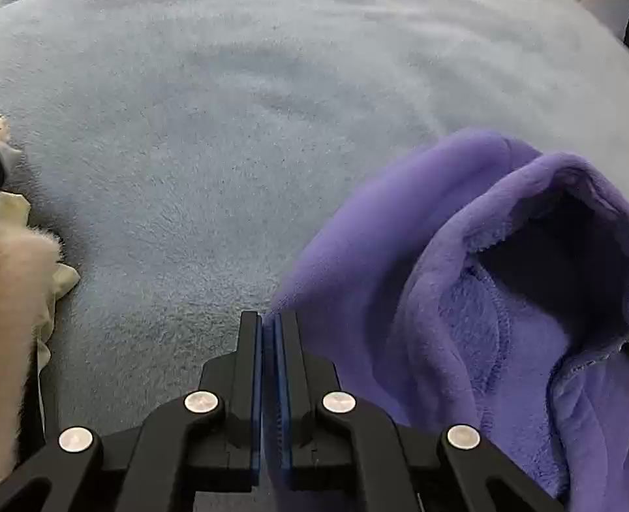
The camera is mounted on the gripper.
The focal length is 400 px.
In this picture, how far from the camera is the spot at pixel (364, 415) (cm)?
7.7
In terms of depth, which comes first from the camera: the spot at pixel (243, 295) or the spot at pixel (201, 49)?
spot at pixel (243, 295)
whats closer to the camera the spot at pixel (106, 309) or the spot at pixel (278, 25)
spot at pixel (106, 309)
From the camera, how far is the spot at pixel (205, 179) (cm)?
20.8
